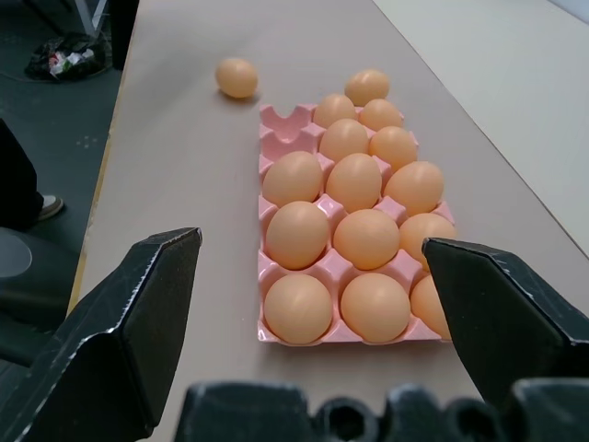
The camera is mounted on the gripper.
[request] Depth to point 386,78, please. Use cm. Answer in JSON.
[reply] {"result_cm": 39.0}
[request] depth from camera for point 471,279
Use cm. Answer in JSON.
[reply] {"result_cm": 8.0}
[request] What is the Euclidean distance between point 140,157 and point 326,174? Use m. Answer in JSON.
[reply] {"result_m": 0.167}
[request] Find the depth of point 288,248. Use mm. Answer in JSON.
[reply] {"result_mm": 228}
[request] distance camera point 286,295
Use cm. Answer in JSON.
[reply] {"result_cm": 20.3}
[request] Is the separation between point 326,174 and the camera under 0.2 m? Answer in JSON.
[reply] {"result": false}
